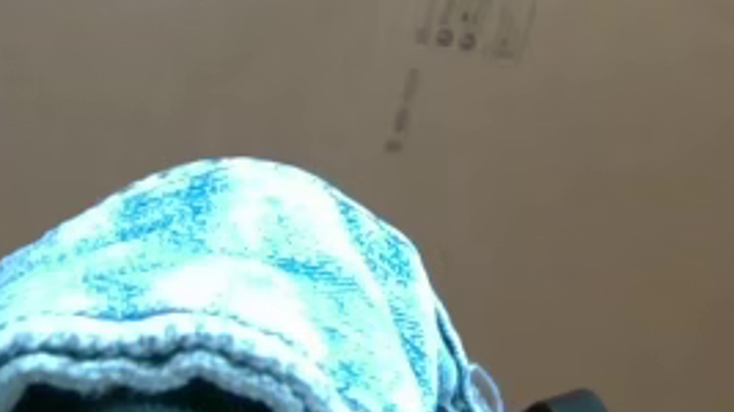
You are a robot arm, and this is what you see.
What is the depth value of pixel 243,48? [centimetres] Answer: Roughly 67.6 centimetres.
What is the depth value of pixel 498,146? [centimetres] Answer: Roughly 81.7 centimetres.
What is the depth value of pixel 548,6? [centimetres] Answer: Roughly 77.6 centimetres.
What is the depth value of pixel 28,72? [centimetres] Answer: Roughly 61.8 centimetres.
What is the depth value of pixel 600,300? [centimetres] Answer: Roughly 95.3 centimetres.
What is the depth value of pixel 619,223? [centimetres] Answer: Roughly 92.0 centimetres.
